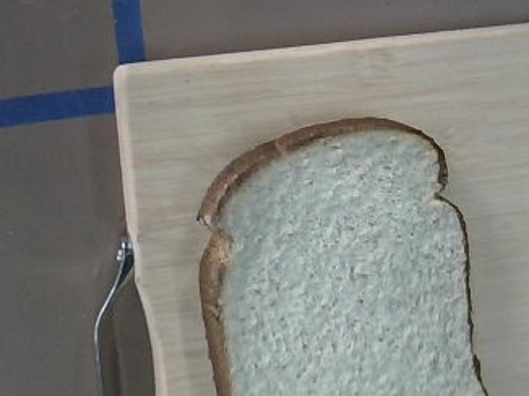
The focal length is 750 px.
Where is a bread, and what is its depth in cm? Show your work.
Pixel: (335, 271)
Opposite edges: (205, 319), (467, 273)
Size in the image = sqrt((467 - 205)^2 + (319 - 273)^2) = 266 px
True size: about 10.4 cm
Distance = focal length * true size / size in the image = 750 * 10.4 / 266 = 29.3 cm
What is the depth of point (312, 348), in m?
0.294
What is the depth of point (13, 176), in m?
0.273
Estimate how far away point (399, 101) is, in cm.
28.5
